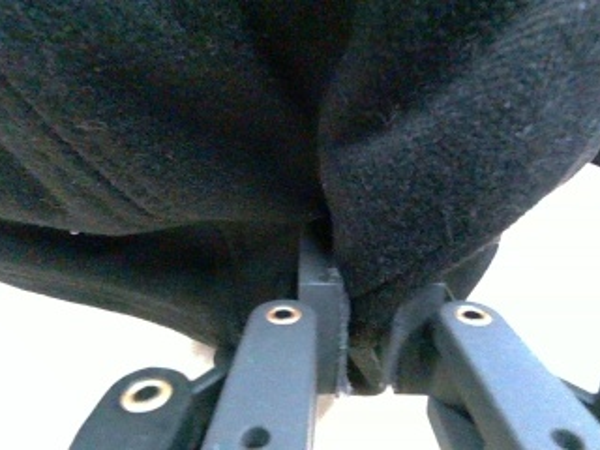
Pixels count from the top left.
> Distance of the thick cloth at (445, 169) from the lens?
63mm from the camera.
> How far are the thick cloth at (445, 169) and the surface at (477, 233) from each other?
It comes to 13mm.
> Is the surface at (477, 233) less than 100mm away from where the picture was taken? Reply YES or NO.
YES.
